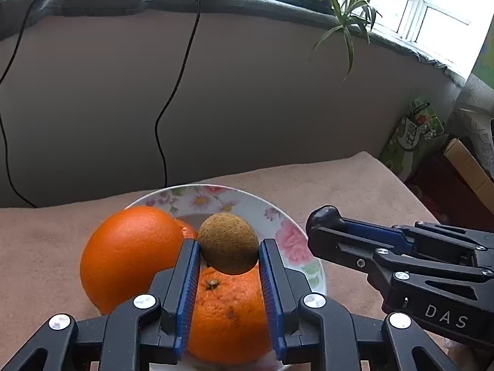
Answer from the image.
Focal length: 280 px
From the camera's view, to catch the brown kiwi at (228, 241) before it topples sideways into the large orange at (138, 243), put the support on its left or right side? Answer: Left
Does a tool sliding straight from the large orange at (138, 243) to the brown kiwi move toward the image's left edge? Answer: No
